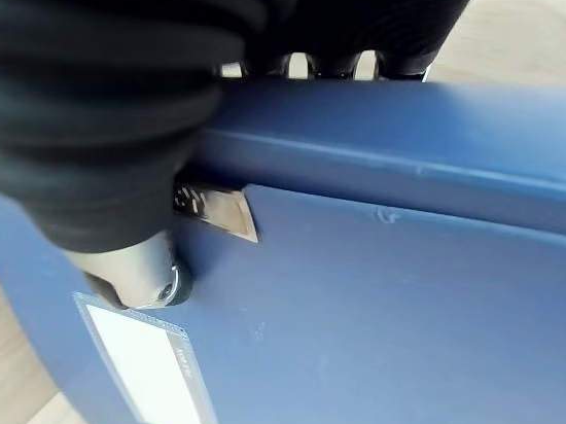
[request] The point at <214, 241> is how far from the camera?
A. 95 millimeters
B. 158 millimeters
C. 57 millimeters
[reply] A
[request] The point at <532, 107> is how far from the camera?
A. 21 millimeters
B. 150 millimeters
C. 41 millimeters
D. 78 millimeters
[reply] D
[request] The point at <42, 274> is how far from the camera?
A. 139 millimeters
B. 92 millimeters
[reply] A
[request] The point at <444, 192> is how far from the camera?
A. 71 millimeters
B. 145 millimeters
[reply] A
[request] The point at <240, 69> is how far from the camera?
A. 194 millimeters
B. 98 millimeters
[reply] B
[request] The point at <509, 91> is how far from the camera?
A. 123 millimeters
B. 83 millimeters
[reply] B
